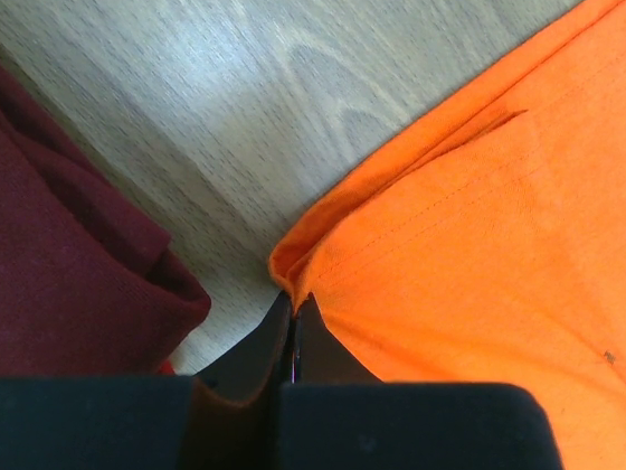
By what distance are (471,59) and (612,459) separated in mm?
198

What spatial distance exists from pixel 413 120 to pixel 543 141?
0.052 metres

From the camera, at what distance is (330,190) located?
153mm

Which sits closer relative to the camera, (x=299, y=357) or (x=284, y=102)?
(x=299, y=357)

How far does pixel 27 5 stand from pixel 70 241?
0.082 m

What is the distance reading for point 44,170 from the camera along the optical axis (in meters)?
0.101

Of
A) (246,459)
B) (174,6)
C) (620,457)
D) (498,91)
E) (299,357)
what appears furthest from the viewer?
(620,457)

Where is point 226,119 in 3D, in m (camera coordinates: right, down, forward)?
(-0.028, -0.037, 0.142)

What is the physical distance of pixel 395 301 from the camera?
162 mm

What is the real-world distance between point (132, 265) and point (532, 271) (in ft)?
0.479

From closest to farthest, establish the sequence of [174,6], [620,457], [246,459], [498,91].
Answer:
[246,459], [174,6], [498,91], [620,457]

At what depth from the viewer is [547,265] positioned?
6.78 inches

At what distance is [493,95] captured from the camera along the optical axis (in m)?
0.154

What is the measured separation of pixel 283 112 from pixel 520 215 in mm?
96

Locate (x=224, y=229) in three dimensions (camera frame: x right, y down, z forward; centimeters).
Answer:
(-3.0, -0.2, 15.1)

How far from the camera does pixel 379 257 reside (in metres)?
0.158

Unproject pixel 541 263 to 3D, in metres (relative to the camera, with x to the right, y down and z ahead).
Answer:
(0.091, 0.011, 0.172)

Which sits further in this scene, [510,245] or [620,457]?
[620,457]

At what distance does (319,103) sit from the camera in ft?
0.479

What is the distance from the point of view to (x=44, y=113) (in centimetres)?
11.6

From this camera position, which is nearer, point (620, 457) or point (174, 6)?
point (174, 6)

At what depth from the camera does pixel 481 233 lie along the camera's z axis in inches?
6.41

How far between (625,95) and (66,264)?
0.192 m
